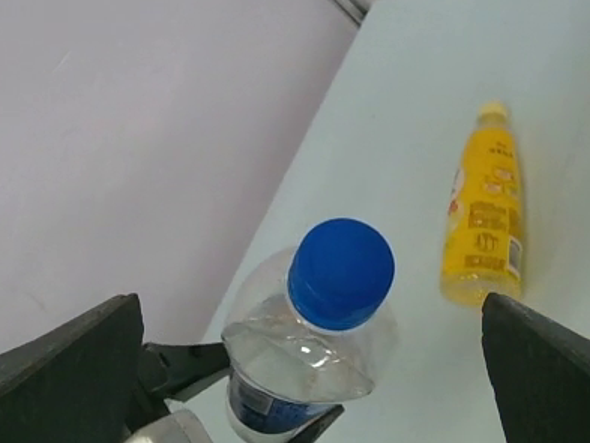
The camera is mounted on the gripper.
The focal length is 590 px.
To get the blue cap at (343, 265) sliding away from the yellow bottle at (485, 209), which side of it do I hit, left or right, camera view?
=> right
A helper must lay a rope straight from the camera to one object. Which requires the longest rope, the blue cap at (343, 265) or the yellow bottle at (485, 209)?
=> the yellow bottle
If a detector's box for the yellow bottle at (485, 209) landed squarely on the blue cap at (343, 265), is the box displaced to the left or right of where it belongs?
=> left
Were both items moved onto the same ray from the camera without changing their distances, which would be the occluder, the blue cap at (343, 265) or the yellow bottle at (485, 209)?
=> the blue cap
